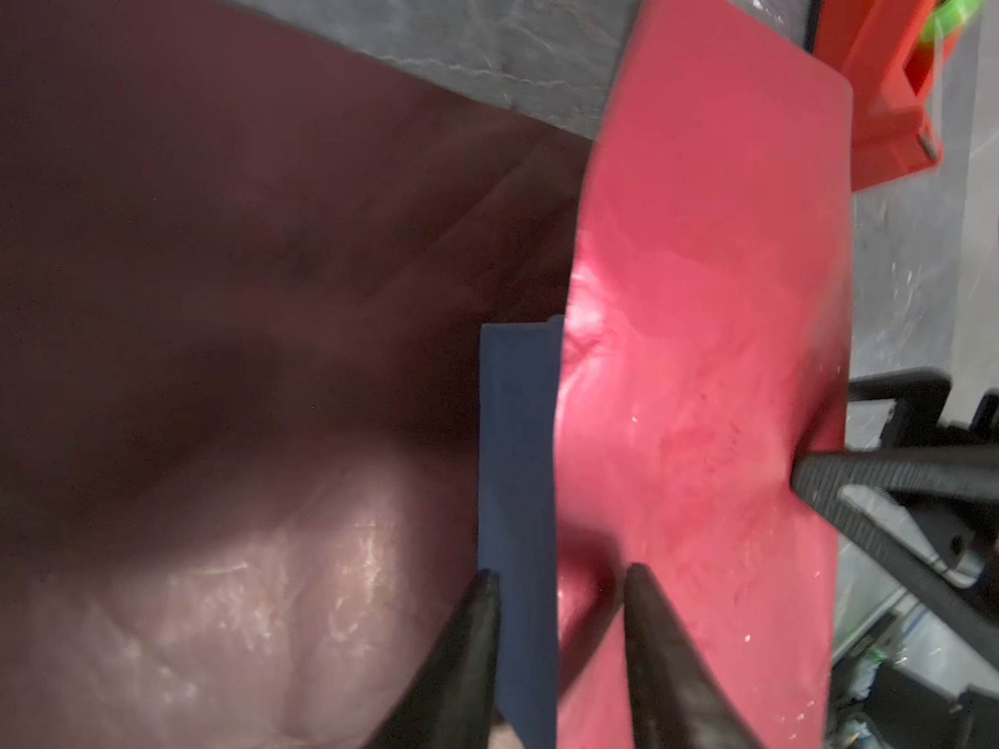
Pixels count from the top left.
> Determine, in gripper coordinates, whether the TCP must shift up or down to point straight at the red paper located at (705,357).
up
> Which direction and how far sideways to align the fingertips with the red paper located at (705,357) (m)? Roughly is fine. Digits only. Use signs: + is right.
0.04
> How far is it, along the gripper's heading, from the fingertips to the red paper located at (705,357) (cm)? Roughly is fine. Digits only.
4
